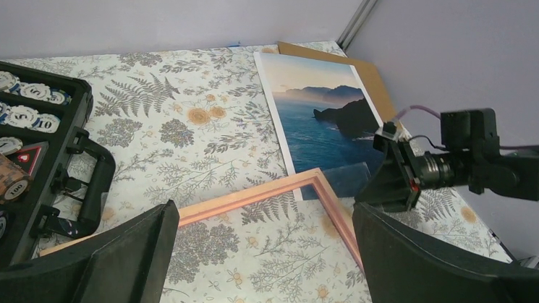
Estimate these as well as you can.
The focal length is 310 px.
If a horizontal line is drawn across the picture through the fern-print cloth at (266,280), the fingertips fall above it.
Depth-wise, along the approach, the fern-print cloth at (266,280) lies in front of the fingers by 84 mm.
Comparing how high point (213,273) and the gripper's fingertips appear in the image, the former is lower.
